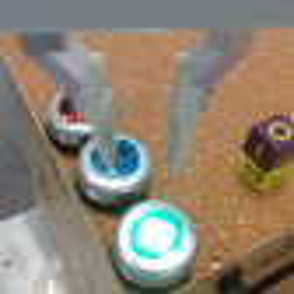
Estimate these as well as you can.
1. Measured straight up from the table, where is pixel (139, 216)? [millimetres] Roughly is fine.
39
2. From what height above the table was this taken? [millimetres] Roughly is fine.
305
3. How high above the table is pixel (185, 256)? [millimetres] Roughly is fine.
36
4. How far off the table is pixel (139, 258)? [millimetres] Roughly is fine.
37
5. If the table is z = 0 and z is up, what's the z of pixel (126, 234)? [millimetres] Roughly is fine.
38
